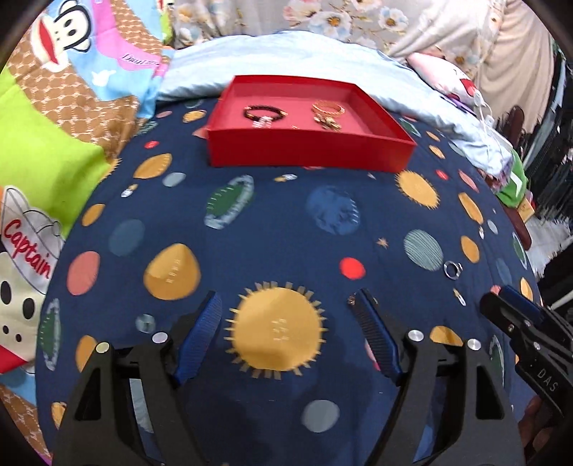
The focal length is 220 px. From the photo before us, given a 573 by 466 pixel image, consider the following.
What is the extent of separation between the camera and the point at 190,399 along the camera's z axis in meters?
0.104

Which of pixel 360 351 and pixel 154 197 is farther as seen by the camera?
pixel 154 197

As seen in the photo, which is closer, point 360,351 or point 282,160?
point 360,351

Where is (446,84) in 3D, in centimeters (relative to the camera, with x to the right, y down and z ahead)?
(74.7, -69.2, 64.3)

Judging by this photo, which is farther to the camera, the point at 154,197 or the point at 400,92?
the point at 400,92

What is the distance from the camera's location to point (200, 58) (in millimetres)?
483

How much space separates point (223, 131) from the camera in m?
0.195

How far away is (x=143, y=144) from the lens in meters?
0.266

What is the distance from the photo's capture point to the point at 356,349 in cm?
13.6

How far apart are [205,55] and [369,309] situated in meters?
0.823

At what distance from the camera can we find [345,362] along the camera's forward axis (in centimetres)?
13.0

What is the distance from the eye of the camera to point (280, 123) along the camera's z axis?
30.5cm

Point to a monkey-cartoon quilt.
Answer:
[72, 90]

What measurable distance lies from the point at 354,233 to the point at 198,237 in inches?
5.42

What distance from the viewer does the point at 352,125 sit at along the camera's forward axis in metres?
0.326

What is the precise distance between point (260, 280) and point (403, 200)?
184 mm

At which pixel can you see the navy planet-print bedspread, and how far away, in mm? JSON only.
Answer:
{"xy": [279, 229], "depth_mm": 189}

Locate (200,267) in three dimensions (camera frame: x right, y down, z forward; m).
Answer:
(-0.067, 0.027, 0.161)

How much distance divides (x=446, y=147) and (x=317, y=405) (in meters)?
0.506
